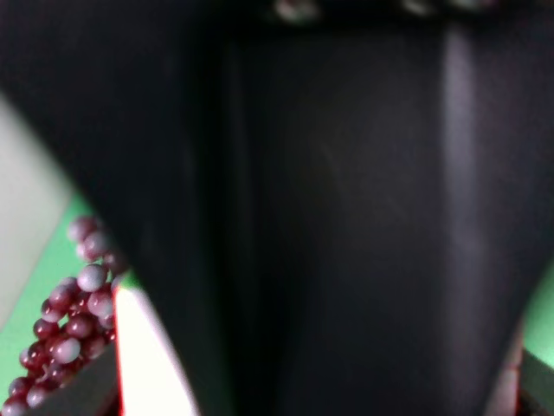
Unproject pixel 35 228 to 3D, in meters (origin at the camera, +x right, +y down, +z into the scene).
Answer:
(-0.220, 0.021, 0.485)

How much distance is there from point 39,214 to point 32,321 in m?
0.095

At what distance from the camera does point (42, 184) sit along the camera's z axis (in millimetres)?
485

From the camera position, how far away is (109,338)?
39.9 centimetres

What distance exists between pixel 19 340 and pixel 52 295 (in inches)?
4.61

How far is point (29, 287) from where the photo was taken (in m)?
0.486

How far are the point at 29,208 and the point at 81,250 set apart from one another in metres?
0.139

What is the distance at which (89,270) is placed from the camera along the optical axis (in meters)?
0.371

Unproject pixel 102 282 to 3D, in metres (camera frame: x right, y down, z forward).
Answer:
(-0.123, 0.055, 0.375)

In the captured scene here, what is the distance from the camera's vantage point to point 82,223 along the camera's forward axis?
0.378 meters

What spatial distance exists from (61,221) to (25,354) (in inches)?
5.14

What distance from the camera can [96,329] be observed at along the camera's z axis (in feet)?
1.293

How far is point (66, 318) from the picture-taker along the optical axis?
1.329ft

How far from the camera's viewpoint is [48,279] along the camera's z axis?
47.8 cm

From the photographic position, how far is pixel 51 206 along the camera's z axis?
0.487 m

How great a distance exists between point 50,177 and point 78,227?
0.448 feet

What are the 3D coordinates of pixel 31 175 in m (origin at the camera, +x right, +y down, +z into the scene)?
(-0.225, -0.027, 0.488)
